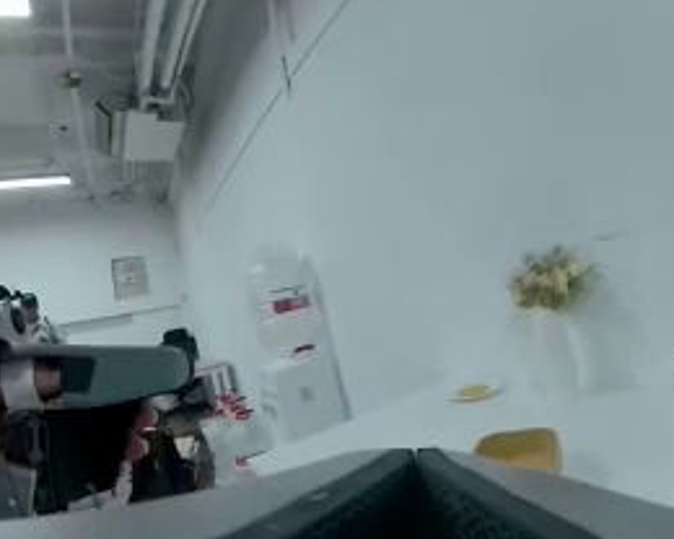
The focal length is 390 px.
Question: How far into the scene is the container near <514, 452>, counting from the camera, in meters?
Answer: Approximately 0.504 meters.

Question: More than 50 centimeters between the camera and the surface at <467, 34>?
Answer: Yes.

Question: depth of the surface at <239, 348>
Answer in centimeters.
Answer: Approximately 320.1 centimeters.

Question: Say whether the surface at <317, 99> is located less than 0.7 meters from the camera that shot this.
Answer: No.

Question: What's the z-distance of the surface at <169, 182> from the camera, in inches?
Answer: Approximately 206.3 inches.

